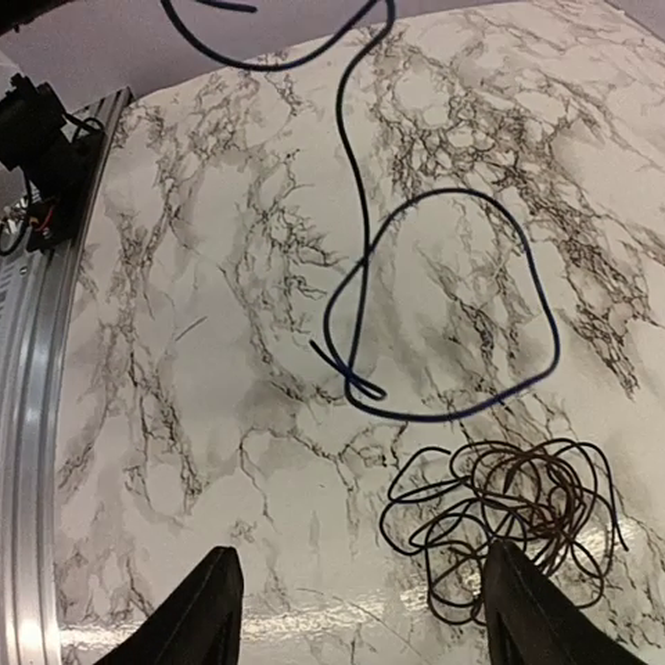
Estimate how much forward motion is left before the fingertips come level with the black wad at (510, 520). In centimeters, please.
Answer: 9.9
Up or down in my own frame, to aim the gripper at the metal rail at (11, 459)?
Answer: down
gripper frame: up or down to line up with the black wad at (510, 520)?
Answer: down
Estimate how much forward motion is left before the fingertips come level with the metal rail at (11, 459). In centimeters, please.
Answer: 16.3
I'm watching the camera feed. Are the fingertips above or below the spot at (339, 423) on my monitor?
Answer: below
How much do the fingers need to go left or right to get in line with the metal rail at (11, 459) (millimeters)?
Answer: left: 273
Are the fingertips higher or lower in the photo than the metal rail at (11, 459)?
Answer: lower
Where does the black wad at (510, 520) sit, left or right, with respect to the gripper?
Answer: right
